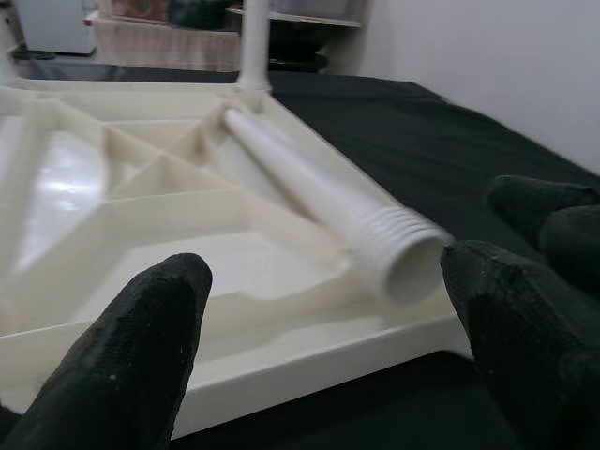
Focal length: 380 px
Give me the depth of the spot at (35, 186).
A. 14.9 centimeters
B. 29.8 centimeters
B

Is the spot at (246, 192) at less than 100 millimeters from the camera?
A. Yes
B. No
B

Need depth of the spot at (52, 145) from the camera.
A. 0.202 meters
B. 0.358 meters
B

